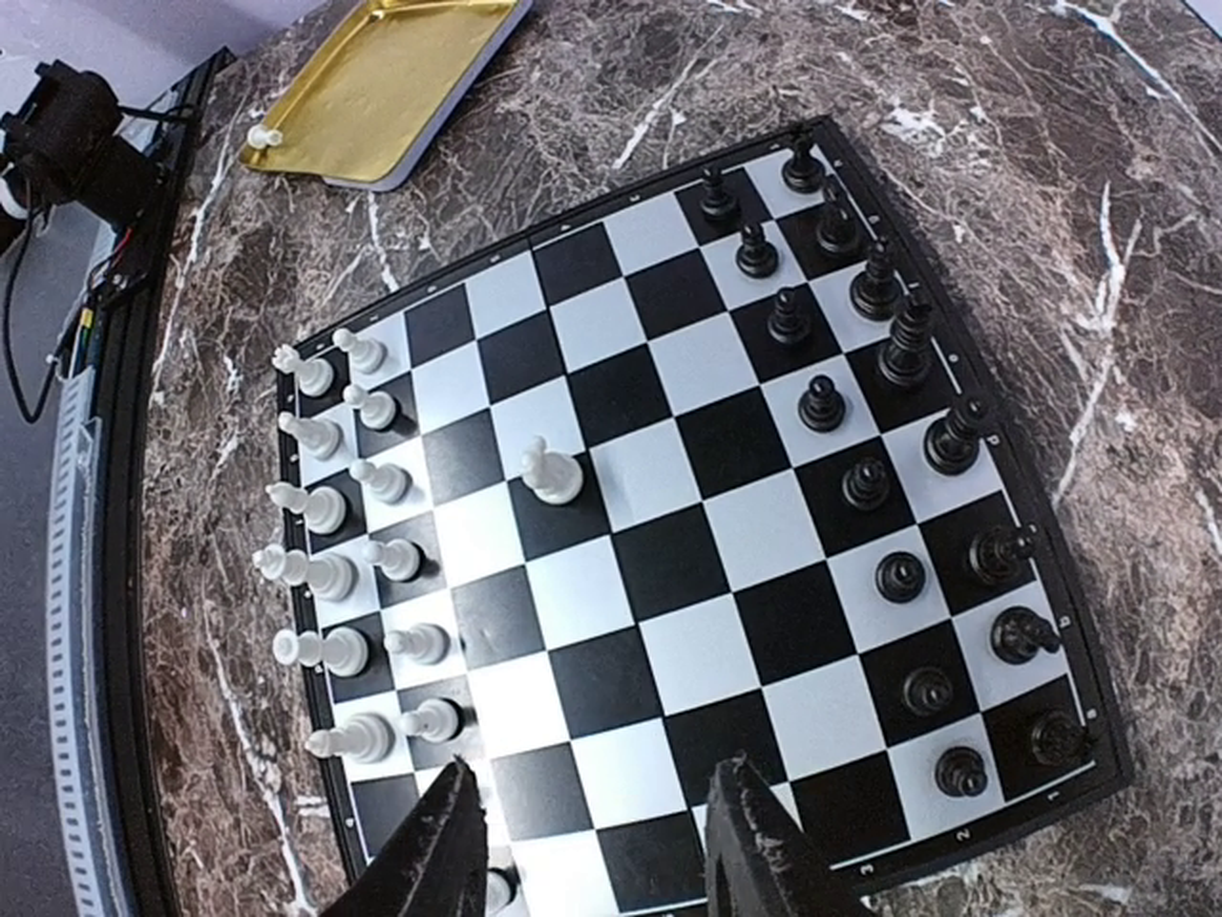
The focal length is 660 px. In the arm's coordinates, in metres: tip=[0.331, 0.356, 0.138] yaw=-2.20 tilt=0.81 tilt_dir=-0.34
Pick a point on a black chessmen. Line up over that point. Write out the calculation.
Black chessmen: at (821, 405)
Where the gripper would land: (694, 732)
Offset right in the image ≈ 0.046 m
Offset up in the image ≈ 0.099 m
Image right, in the arm's axes = (cos(yaw), sin(yaw)) = (cos(-2.20), sin(-2.20)) = (-0.589, -0.808)
Image up, in the arm's axes = (-sin(yaw), cos(yaw)) = (0.808, -0.589)
Move = offset right * image right + offset up * image up = 0.046 * (-0.589, -0.808) + 0.099 * (0.808, -0.589) = (0.053, -0.095) m
New position = tip + move = (0.331, 0.356) + (0.053, -0.095) = (0.384, 0.261) m
Distance to move = sqrt(0.053^2 + (-0.095)^2) = 0.109 m
Lined up to begin with (within 0.02 m)? 0.109 >= 0.02, so no
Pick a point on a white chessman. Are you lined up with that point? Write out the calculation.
White chessman: at (554, 476)
Where the gripper would land: (694, 732)
Offset right in the image ≈ -0.043 m
Offset up in the image ≈ 0.083 m
Image right, in the arm's axes = (cos(yaw), sin(yaw)) = (cos(-2.20), sin(-2.20)) = (-0.589, -0.808)
Image up, in the arm's axes = (-sin(yaw), cos(yaw)) = (0.808, -0.589)
Move = offset right * image right + offset up * image up = -0.043 * (-0.589, -0.808) + 0.083 * (0.808, -0.589) = (0.092, -0.014) m
New position = tip + move = (0.331, 0.356) + (0.092, -0.014) = (0.423, 0.342) m
Distance to move = sqrt(0.092^2 + (-0.014)^2) = 0.093 m
Lined up (within 0.02 m)? 0.093 >= 0.02, so no
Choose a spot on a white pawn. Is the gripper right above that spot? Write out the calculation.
White pawn: at (367, 354)
Where the gripper would land: (694, 732)
Offset right in the image ≈ -0.132 m
Offset up in the image ≈ 0.148 m
Image right, in the arm's axes = (cos(yaw), sin(yaw)) = (cos(-2.20), sin(-2.20)) = (-0.589, -0.808)
Image up, in the arm's axes = (-sin(yaw), cos(yaw)) = (0.808, -0.589)
Move = offset right * image right + offset up * image up = -0.132 * (-0.589, -0.808) + 0.148 * (0.808, -0.589) = (0.197, 0.019) m
New position = tip + move = (0.331, 0.356) + (0.197, 0.019) = (0.528, 0.375) m
Distance to move = sqrt(0.197^2 + 0.019^2) = 0.198 m
Lined up (within 0.02 m)? 0.198 >= 0.02, so no
